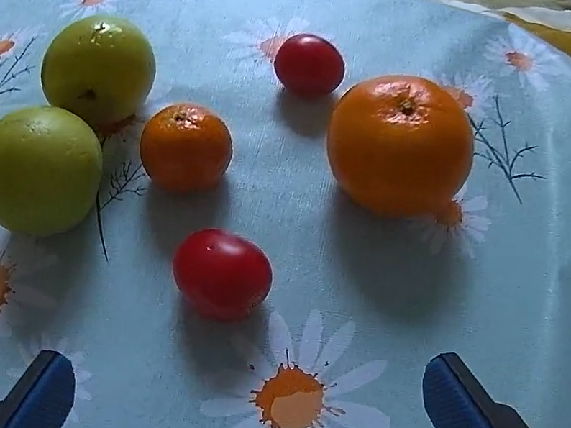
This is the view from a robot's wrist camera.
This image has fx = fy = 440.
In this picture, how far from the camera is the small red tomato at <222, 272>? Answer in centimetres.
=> Close to 14.2 centimetres.
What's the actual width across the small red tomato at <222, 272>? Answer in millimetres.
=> My estimate is 33 millimetres.
